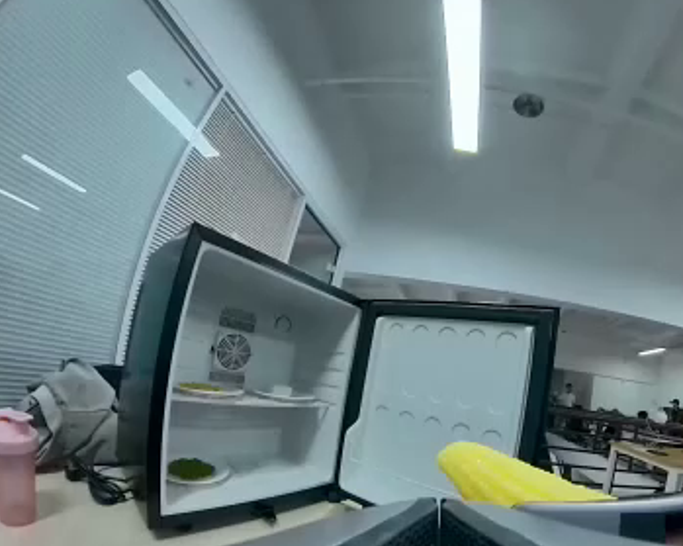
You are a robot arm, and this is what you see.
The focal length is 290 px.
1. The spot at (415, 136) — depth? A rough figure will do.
About 314 cm.
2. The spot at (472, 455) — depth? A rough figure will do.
About 15 cm.
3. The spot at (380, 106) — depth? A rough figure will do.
About 294 cm.
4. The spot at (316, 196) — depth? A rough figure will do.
About 283 cm.
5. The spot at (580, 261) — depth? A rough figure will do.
About 237 cm.
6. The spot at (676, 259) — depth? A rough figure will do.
About 192 cm.
